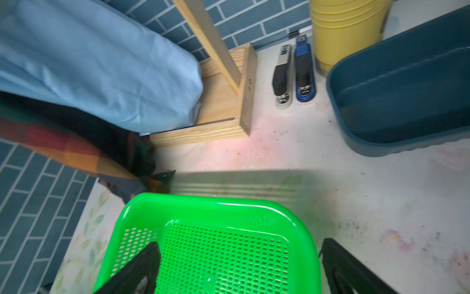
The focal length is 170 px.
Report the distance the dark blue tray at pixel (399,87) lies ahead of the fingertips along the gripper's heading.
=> 24.1 cm more.
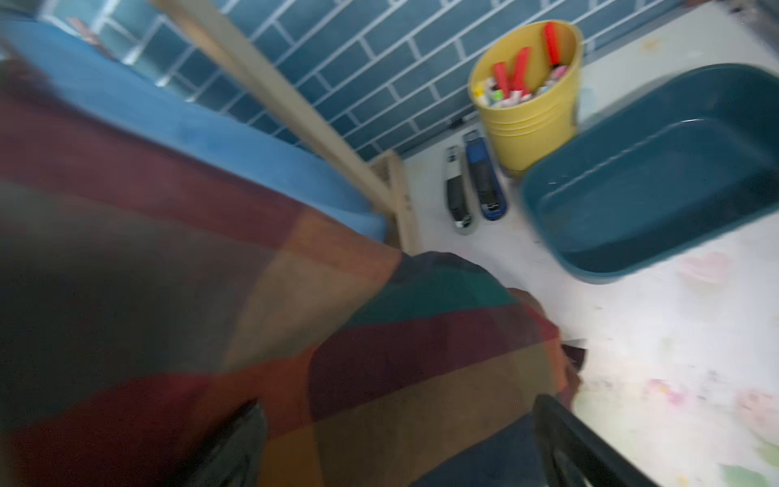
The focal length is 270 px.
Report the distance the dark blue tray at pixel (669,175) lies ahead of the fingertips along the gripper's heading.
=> 27.6 cm more.
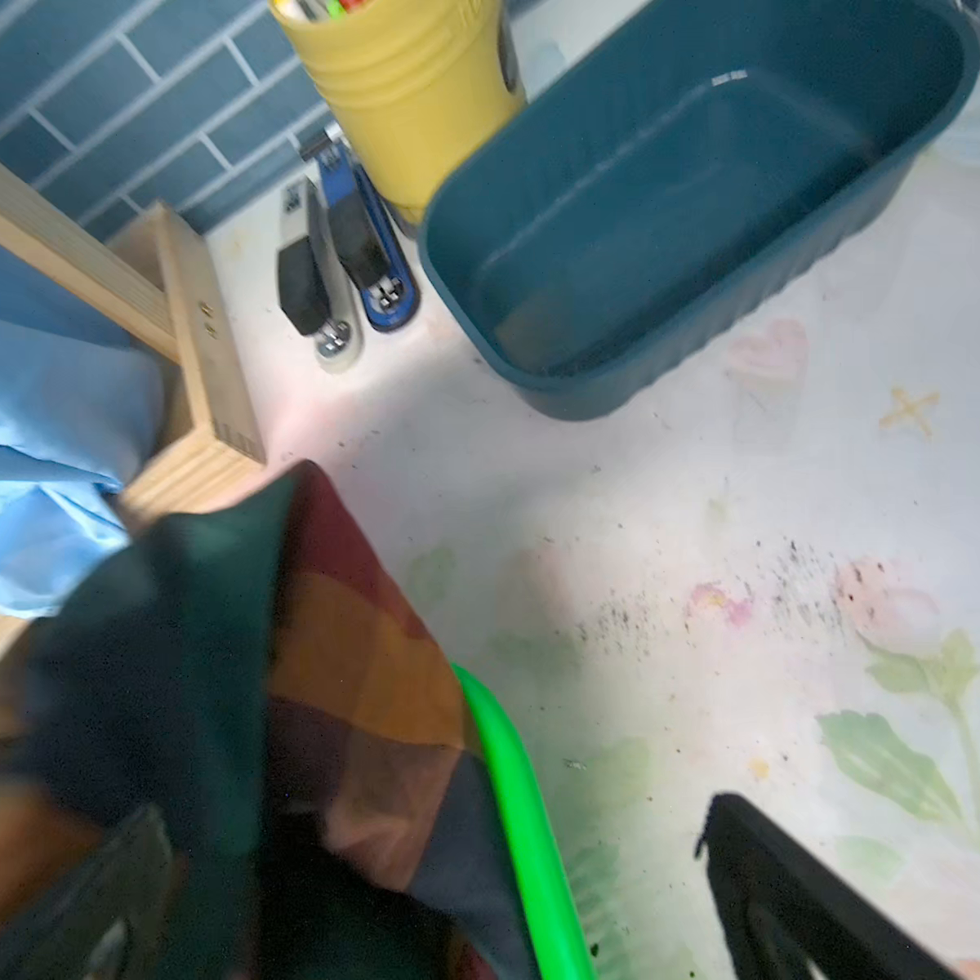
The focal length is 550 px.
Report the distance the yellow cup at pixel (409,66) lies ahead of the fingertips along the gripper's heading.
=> 27.9 cm more.
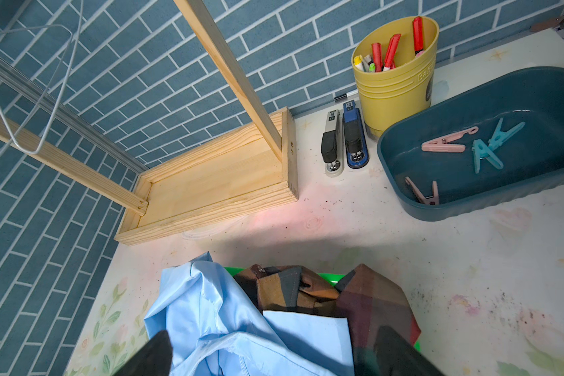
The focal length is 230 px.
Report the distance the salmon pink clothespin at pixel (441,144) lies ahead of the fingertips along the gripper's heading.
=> 32.9 cm more.
